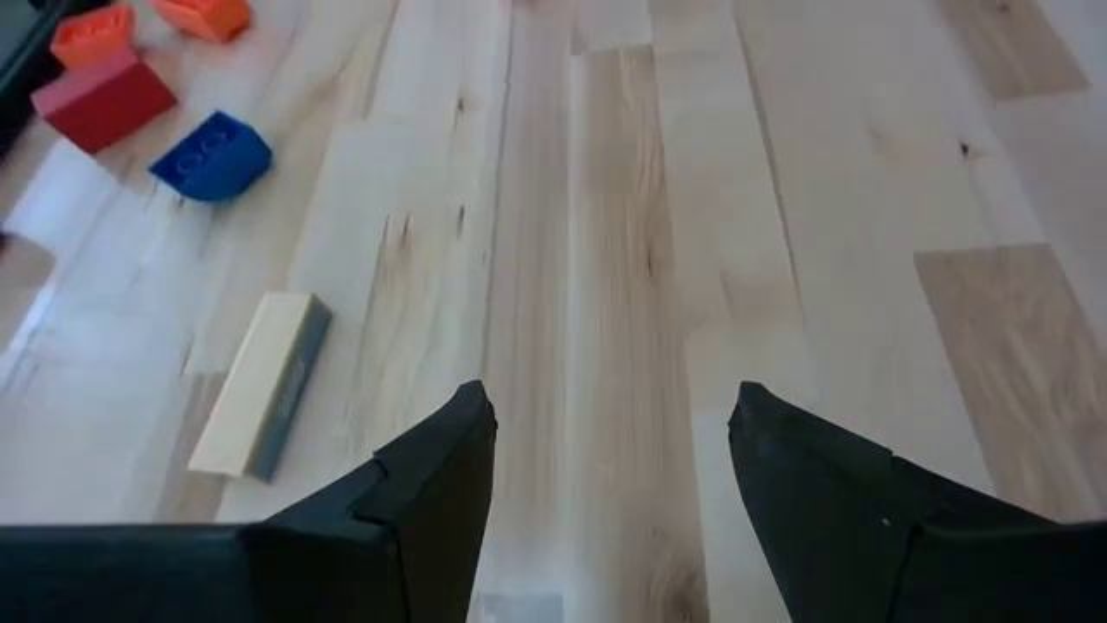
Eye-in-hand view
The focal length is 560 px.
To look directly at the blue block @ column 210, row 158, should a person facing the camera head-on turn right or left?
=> right
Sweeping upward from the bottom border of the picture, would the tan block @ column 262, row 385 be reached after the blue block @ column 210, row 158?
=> no
